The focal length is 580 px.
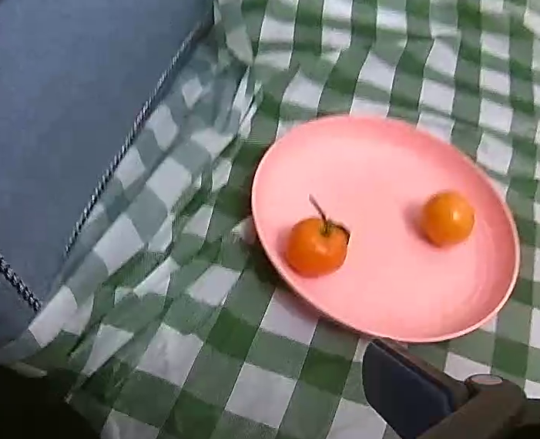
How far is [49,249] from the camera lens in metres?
0.279

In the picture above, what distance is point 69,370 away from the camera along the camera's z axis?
292 mm

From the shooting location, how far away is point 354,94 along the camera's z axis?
50.4cm

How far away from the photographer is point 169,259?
34.0cm

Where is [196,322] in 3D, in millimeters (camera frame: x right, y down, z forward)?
(-43, 60, 330)

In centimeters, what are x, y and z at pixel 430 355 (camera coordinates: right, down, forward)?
(10.6, 8.7, 35.3)

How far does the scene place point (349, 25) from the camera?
22.49 inches

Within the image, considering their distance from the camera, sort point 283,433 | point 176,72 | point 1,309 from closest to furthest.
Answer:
point 1,309 → point 283,433 → point 176,72

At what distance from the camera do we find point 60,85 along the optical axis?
0.918 feet

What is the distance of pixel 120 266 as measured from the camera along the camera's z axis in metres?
0.315

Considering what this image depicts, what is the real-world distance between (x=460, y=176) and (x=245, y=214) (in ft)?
0.580

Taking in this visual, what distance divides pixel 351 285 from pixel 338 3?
0.347 m

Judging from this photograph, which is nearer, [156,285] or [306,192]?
[156,285]

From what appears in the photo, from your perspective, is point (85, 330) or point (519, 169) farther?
point (519, 169)

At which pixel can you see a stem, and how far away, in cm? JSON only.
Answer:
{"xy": [327, 220], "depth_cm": 36.7}

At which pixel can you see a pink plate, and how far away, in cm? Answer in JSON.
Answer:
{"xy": [388, 296], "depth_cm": 37.2}

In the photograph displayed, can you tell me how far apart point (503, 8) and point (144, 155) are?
1.492ft

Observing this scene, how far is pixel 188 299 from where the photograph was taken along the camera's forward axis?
0.337 m

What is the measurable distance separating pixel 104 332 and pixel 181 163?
124mm
